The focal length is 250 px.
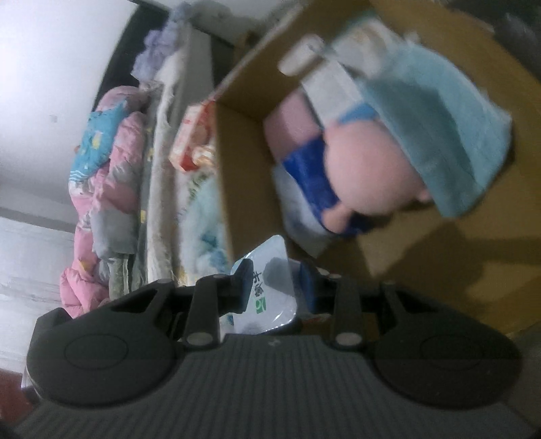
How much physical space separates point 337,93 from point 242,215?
197mm

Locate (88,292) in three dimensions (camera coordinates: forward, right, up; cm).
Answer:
(101.8, -99.0, -44.5)

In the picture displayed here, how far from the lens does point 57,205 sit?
267.1cm

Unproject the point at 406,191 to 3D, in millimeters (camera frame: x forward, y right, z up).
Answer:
(193, 110, 14)

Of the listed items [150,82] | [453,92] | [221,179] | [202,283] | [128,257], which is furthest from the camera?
[150,82]

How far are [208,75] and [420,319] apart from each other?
4.733 feet

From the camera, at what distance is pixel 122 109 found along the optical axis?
110.4cm

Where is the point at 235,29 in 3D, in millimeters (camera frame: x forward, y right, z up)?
(1580, -305, 1378)

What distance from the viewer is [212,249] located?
0.962 feet

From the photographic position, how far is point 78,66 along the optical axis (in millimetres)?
1404

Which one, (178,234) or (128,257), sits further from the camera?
(128,257)

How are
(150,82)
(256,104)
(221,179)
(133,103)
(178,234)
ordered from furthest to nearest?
1. (150,82)
2. (133,103)
3. (178,234)
4. (256,104)
5. (221,179)

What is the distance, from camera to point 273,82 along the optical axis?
348mm

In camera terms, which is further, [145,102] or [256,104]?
[145,102]

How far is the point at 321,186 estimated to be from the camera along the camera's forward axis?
10.48 inches

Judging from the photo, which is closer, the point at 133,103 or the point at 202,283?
the point at 202,283

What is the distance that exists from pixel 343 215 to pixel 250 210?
4.29 inches

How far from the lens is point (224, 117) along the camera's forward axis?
0.352m

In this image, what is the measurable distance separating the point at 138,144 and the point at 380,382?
121.4cm

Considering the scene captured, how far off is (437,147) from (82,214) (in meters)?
2.012

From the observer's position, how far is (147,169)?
87.7cm

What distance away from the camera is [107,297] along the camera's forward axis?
3.619ft

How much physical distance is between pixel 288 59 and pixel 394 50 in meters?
0.152
